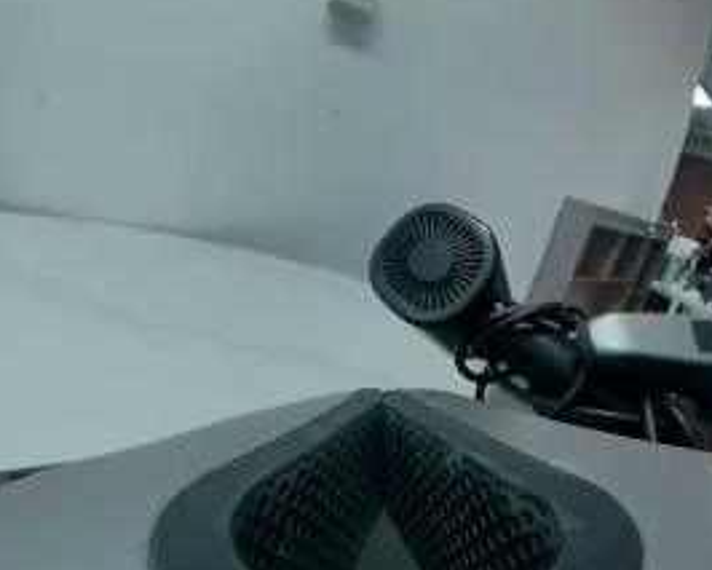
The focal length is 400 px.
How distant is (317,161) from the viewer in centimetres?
85.6

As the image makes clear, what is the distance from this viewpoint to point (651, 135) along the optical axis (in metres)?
1.474

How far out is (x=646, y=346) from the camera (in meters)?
0.167

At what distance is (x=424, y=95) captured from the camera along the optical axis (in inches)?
35.13

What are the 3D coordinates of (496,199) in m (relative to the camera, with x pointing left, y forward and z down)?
(-0.429, 1.167, -0.251)

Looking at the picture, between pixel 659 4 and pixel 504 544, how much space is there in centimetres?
198.4

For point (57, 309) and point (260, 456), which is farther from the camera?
point (57, 309)

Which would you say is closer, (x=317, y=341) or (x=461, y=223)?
(x=461, y=223)

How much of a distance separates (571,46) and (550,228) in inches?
25.12

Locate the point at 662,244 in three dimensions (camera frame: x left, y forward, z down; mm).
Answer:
(-1487, 1683, -133)

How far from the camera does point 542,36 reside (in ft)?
3.145

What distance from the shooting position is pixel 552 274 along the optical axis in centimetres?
138.0

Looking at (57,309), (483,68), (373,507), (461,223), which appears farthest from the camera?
(483,68)

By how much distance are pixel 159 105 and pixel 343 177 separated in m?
0.429

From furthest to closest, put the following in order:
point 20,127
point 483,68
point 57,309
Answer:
1. point 483,68
2. point 20,127
3. point 57,309

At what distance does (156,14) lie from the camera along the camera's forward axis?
576 mm

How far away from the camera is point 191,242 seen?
78.2cm

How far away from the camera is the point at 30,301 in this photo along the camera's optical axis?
454mm

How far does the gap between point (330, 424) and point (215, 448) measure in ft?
0.090

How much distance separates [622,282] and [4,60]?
2129 mm

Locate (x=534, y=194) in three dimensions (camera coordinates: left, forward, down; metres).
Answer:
(-0.590, 1.240, -0.285)

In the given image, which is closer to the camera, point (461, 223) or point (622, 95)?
point (461, 223)

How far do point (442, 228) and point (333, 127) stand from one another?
0.684m
